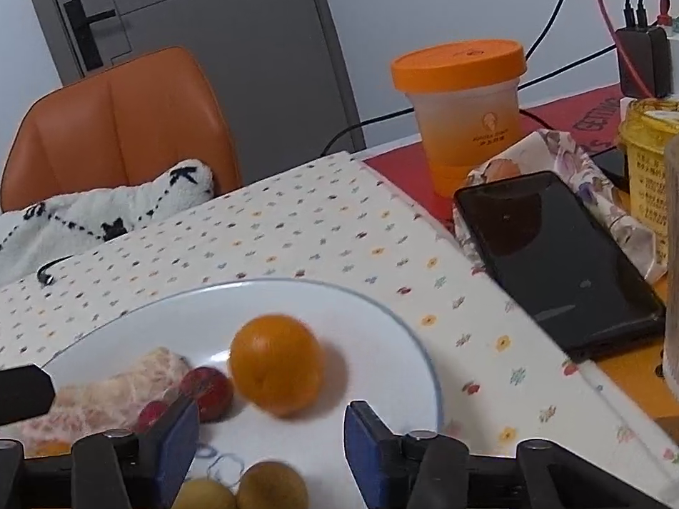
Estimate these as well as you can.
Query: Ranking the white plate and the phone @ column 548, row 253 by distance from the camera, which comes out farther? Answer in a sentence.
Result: The phone is deeper.
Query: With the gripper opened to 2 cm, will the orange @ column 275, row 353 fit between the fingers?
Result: no
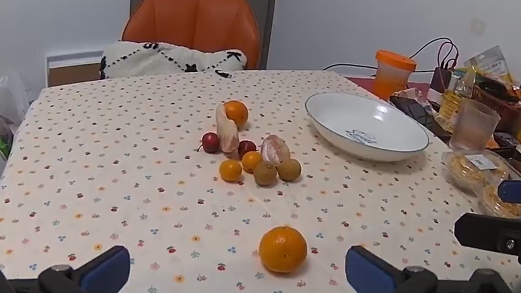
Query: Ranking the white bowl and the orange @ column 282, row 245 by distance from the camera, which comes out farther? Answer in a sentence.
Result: The white bowl is deeper.
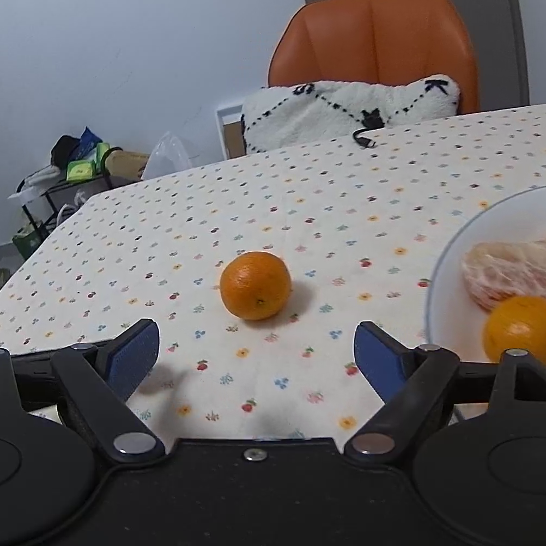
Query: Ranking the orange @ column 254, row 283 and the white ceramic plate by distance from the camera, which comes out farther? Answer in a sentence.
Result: The orange is deeper.
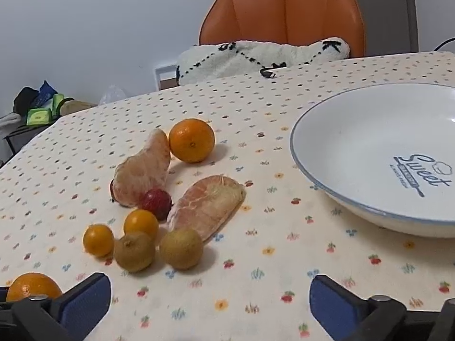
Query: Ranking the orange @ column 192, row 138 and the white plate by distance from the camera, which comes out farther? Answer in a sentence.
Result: The orange is deeper.
